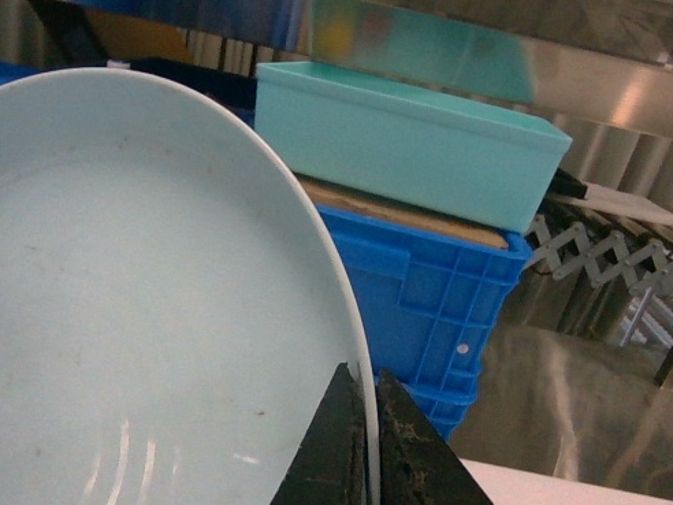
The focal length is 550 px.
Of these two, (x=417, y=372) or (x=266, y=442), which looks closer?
(x=266, y=442)

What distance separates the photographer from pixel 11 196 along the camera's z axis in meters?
0.14

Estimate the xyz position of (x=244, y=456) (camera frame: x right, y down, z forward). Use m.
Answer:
(-0.019, 0.042, 0.111)

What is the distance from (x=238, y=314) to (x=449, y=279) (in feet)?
1.33

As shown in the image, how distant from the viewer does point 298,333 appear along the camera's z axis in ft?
0.36

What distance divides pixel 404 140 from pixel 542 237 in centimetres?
101.6

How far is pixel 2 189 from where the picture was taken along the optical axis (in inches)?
5.69

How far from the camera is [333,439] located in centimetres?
7.7

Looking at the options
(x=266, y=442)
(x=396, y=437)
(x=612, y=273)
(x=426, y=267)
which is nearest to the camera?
(x=396, y=437)

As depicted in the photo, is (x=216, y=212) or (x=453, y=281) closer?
(x=216, y=212)

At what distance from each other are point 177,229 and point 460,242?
1.292 ft

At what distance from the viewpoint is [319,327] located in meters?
0.10

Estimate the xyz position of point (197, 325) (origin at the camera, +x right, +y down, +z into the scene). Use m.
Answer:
(-0.032, 0.017, 0.123)

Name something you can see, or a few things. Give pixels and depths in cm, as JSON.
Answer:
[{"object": "blue tray", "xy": [419, 296], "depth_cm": 51.5}]

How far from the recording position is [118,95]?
0.411ft

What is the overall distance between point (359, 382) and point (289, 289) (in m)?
0.03

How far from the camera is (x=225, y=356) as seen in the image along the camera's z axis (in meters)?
0.12

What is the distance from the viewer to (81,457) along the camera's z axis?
12.0 cm
